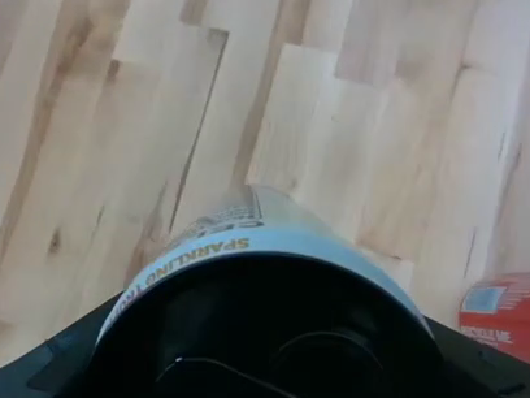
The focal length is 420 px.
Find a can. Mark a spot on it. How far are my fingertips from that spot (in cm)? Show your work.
Where the fingertips would meet: pixel (249, 309), depth ≈ 11.0 cm
Can: pixel (265, 363), depth ≈ 6.9 cm
Ahead = object depth − fingertip depth = 6.9 − 11.0 = -4.1 cm
Right of the fingertips ≈ -0.1 cm
Down from the fingertips ≈ 0.2 cm
Distance = √(ahead² + right² + down²) = √((-4.1)² + (-0.1)² + 0.2²) = 4.1 cm
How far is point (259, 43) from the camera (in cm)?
33.0
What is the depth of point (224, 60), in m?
0.33
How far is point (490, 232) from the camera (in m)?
0.29
